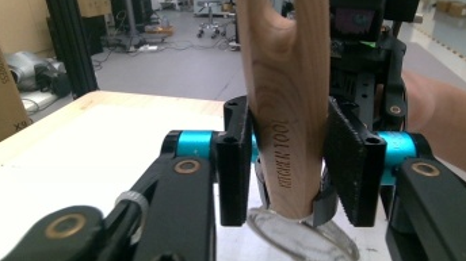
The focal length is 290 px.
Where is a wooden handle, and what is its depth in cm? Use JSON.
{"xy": [285, 43], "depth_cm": 7.8}
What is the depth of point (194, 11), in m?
4.627
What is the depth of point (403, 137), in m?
0.082
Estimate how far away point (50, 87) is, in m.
2.071
